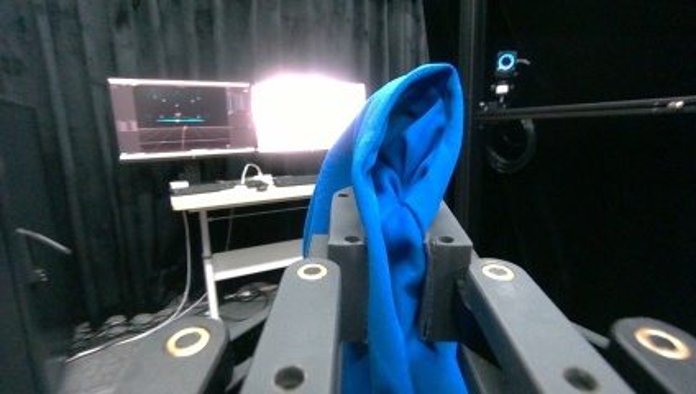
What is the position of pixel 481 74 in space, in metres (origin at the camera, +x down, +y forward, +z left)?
(-0.490, 1.412, -0.529)

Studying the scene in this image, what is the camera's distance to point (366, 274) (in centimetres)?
8.1

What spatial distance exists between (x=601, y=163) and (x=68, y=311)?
2.242 m

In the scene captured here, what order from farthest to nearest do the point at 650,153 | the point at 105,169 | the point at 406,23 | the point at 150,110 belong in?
the point at 406,23 → the point at 105,169 → the point at 150,110 → the point at 650,153

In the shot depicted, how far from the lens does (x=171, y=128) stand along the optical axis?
158.6 centimetres

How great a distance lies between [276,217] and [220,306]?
59.2cm

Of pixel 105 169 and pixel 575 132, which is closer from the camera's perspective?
pixel 575 132

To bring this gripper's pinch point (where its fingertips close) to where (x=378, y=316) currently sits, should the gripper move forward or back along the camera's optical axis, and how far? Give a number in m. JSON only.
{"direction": "back", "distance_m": 0.036}

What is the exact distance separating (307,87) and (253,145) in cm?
39.7

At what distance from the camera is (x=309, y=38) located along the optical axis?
2036 mm

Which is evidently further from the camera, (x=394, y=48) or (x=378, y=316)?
(x=394, y=48)

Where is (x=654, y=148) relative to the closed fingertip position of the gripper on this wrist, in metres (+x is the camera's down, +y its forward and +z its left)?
(-0.146, 0.880, -0.849)

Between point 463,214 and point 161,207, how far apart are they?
4.899 ft

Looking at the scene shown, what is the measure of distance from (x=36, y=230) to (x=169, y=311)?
2.646 ft

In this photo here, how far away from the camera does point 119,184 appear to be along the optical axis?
1.734 meters

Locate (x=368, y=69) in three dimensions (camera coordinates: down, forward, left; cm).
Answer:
(-81.0, 225.3, -12.4)

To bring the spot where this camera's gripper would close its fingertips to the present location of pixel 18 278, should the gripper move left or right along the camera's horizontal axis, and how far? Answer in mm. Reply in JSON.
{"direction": "left", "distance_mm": 1042}

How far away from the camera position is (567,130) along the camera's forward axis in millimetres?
1220

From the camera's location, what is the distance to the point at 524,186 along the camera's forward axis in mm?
1418

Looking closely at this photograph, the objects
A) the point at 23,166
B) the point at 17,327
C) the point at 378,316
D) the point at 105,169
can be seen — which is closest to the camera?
the point at 378,316

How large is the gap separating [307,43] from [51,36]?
117.8 centimetres

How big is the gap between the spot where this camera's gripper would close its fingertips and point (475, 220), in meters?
1.548

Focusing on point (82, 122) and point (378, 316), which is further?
point (82, 122)

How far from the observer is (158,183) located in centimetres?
180.8

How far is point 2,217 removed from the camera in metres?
1.068

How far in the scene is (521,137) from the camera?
4.577 ft

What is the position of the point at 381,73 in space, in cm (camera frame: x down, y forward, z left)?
(-80.3, 229.3, -21.1)
